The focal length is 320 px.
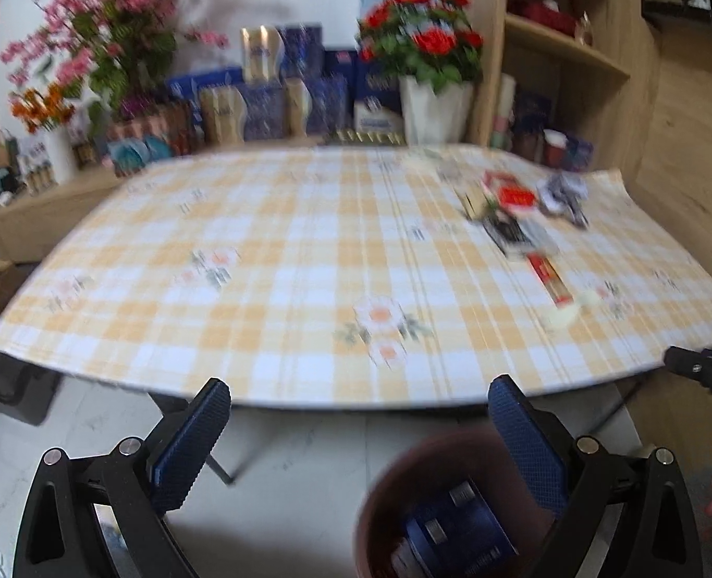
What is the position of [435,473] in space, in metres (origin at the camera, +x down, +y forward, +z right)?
(0.237, 0.356, 0.102)

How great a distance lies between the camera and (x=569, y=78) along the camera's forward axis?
2.322ft

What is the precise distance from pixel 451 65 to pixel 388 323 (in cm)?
56.1

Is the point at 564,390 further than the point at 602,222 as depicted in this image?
No

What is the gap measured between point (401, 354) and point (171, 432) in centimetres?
17.9

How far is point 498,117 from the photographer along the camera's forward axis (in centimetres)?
62.3

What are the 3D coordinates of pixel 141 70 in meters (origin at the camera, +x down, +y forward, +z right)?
(-0.736, 0.708, -0.726)

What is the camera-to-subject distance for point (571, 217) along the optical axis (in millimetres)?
417

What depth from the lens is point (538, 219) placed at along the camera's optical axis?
1.373 ft

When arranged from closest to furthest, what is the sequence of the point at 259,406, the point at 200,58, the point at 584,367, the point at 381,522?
the point at 259,406, the point at 584,367, the point at 381,522, the point at 200,58

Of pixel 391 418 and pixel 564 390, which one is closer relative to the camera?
pixel 564 390

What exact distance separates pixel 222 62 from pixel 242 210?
0.785 meters

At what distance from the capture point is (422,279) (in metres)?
0.295

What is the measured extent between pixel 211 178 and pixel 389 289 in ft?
1.298

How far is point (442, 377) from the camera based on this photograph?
21.2 cm

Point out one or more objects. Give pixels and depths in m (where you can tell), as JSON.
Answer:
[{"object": "folding table", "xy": [307, 252], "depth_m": 0.322}, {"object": "bin", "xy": [385, 488], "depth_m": 0.284}, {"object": "wooden shelf", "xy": [563, 45]}]

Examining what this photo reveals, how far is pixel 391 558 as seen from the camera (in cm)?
28.4

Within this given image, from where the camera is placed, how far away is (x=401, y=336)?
241 millimetres
